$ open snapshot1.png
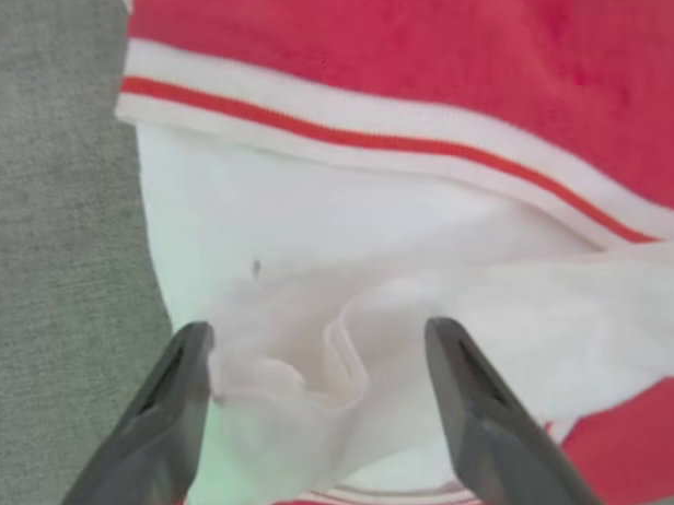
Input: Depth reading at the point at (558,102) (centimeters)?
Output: 12.4 centimeters
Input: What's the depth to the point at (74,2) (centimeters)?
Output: 13.1 centimeters
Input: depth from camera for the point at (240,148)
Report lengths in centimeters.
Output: 11.4 centimeters
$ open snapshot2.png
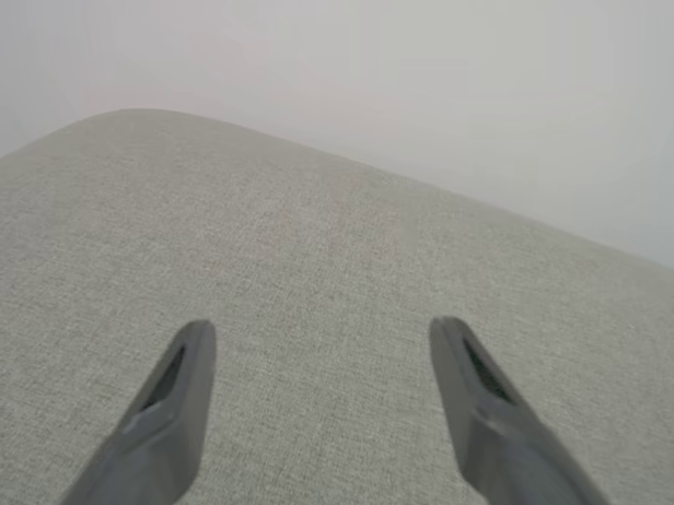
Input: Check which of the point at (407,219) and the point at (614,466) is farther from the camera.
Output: the point at (407,219)
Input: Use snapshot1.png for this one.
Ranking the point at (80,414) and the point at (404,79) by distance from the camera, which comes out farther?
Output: the point at (80,414)
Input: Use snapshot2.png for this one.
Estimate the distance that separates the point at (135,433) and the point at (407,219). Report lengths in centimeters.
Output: 33.3 centimeters
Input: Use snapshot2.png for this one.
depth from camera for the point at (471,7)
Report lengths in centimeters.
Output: 54.8 centimeters
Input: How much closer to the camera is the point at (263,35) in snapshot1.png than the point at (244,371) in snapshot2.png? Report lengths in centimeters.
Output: 13.2 centimeters
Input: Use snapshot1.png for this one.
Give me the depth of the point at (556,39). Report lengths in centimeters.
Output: 12.6 centimeters
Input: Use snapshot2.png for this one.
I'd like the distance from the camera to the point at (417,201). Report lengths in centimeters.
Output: 42.7 centimeters
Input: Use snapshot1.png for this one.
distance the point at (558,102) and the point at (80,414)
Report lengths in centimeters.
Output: 14.2 centimeters
